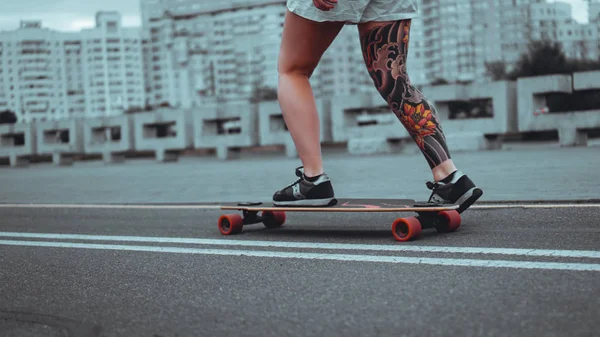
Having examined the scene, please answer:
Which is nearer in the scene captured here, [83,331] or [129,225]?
[83,331]

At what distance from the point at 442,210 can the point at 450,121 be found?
39.8 feet

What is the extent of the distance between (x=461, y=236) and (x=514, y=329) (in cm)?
169

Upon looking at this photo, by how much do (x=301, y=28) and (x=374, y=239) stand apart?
1159 millimetres

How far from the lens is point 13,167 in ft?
73.7

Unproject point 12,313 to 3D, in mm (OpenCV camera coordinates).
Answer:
(-962, 485, 2598)

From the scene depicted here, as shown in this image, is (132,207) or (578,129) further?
(578,129)

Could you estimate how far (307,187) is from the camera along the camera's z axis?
4.14 meters

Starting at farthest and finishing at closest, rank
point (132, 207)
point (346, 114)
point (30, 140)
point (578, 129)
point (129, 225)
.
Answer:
point (30, 140) > point (346, 114) > point (578, 129) > point (132, 207) > point (129, 225)

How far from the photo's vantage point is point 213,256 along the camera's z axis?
11.6 ft

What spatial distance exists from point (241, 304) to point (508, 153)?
1041 cm

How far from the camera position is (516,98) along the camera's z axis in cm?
1494

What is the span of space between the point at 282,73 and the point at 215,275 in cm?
157

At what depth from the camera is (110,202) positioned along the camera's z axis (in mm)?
6781

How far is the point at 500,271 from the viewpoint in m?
2.68

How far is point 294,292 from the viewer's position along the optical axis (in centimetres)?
261

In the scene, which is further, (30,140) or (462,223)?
(30,140)

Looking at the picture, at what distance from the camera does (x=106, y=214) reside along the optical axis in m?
5.88

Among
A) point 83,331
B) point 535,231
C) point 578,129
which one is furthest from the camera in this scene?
point 578,129

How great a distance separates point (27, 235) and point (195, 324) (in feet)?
9.35

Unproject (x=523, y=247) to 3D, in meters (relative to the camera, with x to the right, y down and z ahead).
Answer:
(0.91, 0.32, 3.15)

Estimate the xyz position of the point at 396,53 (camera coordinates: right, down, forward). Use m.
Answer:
(0.50, -0.60, 4.04)

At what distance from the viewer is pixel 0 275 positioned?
3.38m
